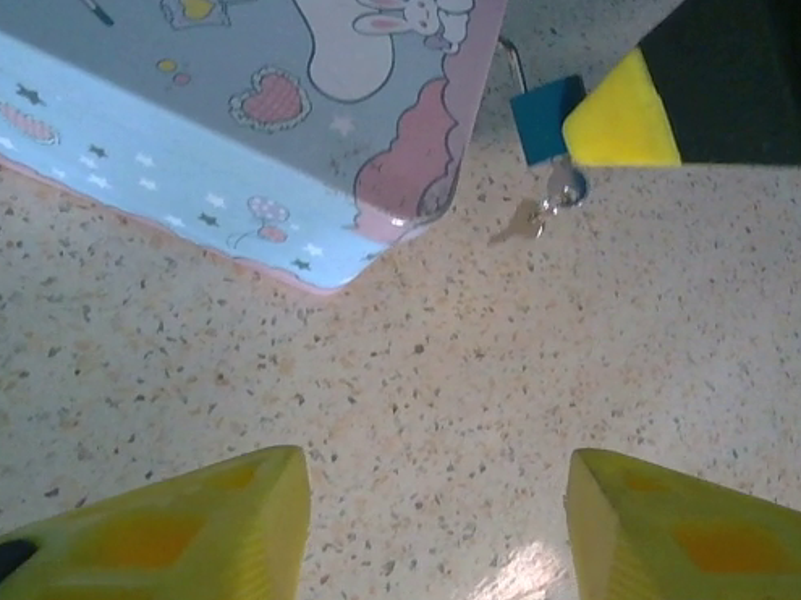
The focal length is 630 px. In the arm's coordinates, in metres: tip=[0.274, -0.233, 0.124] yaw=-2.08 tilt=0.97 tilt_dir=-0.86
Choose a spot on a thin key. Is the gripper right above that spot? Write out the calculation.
Thin key: at (528, 220)
Spot straight below the gripper: (268, 499)
Error right in the picture ~ 0.095 m
Error up in the picture ~ 0.111 m
Picture right, in the arm's axes = (cos(yaw), sin(yaw)) = (cos(-2.08), sin(-2.08)) = (-0.487, -0.873)
Picture up, in the arm's axes = (-sin(yaw), cos(yaw)) = (0.873, -0.487)
Move = error right * picture right + error up * picture up = 0.095 * (-0.487, -0.873) + 0.111 * (0.873, -0.487) = (0.051, -0.137) m
Goal = tip + move = (0.274, -0.233) + (0.051, -0.137) = (0.325, -0.370) m
Distance to move = sqrt(0.051**2 + (-0.137)**2) = 0.146 m
Lined up (within 0.02 m)? 0.146 >= 0.02, so no
